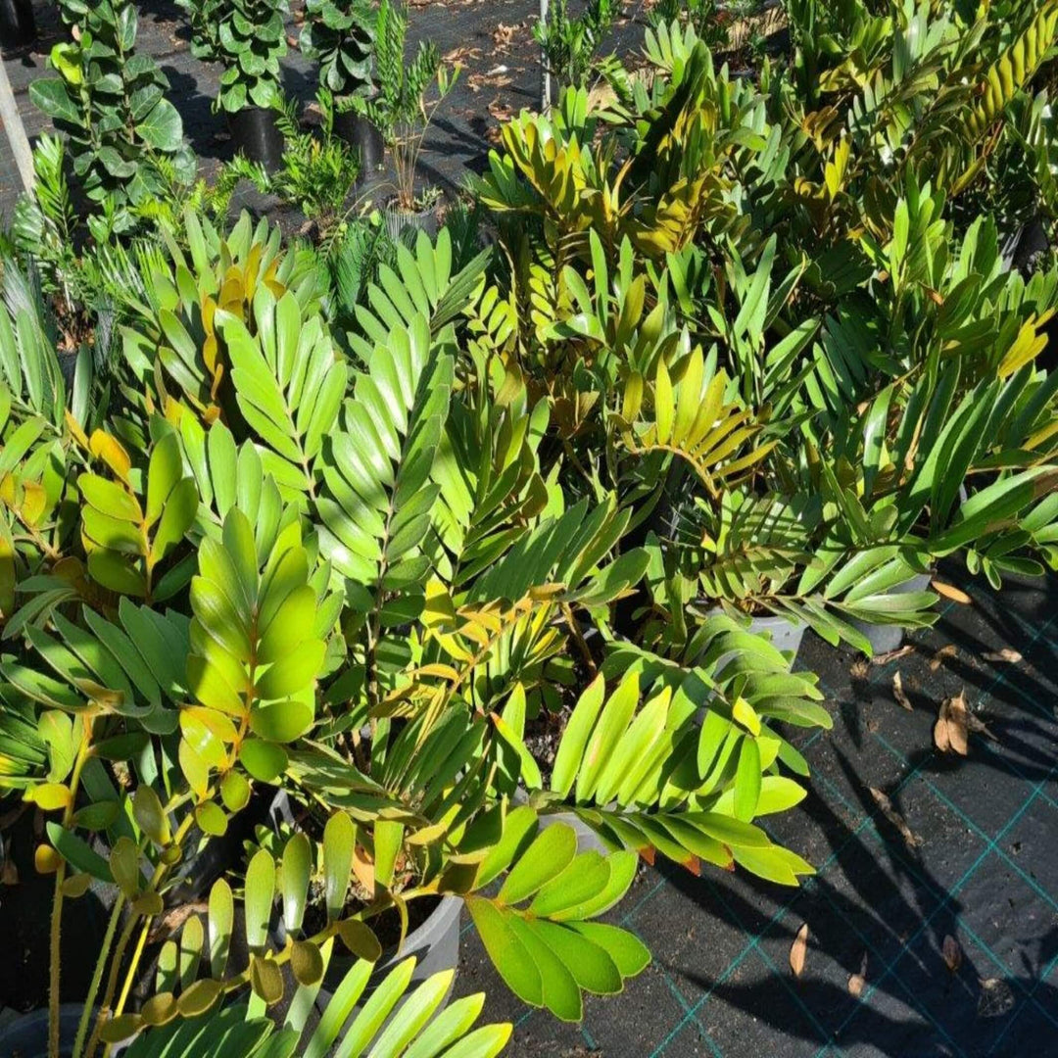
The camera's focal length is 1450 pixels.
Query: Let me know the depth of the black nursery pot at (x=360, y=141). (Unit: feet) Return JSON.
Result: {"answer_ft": 12.8}
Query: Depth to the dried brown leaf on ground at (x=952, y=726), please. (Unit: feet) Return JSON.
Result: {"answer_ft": 7.5}
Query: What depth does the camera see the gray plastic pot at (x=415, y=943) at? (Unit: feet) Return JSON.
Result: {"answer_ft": 5.9}
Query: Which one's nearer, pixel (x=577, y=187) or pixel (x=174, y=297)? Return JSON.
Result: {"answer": "pixel (x=174, y=297)"}
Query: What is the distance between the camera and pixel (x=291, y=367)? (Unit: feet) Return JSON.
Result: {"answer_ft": 5.9}
